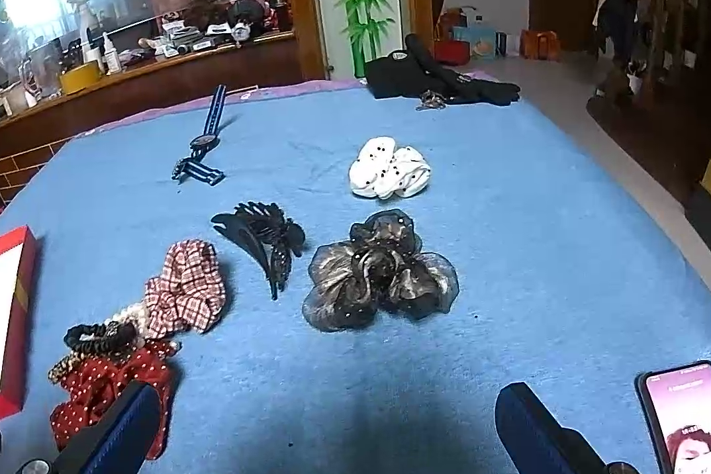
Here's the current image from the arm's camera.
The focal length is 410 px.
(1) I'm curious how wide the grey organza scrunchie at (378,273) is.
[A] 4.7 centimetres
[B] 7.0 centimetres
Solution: B
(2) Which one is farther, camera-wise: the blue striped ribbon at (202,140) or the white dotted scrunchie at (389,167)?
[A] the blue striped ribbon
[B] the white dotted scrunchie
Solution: A
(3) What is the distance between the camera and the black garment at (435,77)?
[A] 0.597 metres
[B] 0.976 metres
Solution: A
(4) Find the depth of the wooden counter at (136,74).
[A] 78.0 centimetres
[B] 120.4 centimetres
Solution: A
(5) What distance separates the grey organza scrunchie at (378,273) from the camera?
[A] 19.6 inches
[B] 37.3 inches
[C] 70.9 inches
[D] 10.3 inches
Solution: D
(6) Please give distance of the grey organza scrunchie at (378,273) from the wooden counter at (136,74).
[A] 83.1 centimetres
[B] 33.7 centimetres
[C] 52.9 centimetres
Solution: A
